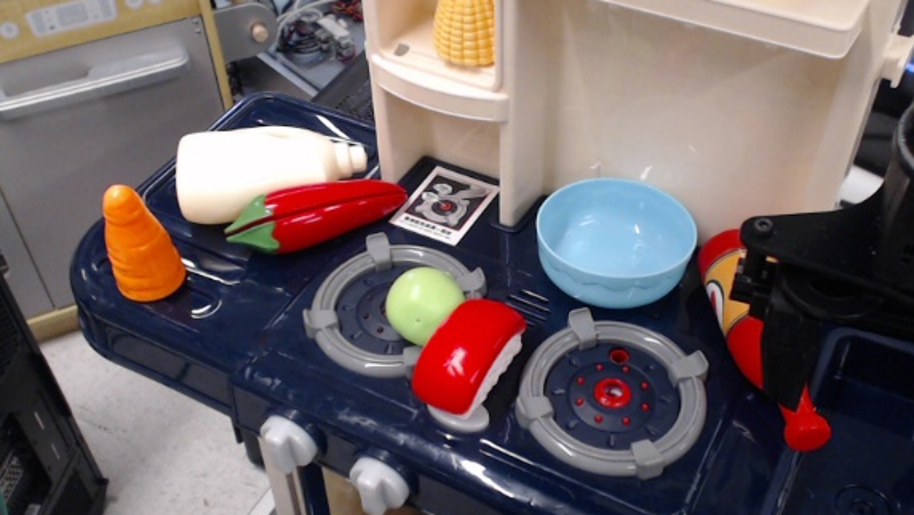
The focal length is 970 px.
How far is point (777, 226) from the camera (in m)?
0.28
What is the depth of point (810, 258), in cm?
27.2
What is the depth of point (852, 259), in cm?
27.2
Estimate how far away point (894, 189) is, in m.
0.27
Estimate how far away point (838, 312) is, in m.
0.29
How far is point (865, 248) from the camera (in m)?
0.27
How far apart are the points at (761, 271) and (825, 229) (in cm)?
2.2
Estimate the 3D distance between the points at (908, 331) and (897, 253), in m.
0.04
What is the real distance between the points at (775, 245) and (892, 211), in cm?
3.3
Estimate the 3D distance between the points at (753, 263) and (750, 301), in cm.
1.5
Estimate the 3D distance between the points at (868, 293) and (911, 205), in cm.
5.0
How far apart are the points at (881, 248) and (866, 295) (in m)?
0.03
